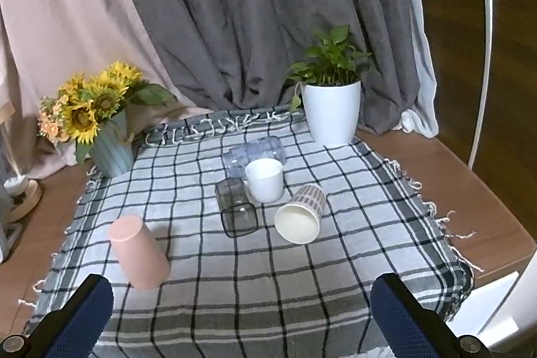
If the right half of the photo were blacked out, could you still see the pink cup seen at (146, 267)?
Answer:
yes
To get the sunflower pot seen at (111, 151) out of the picture by the longest sideways route, do I slide it left or right?
Answer:
right
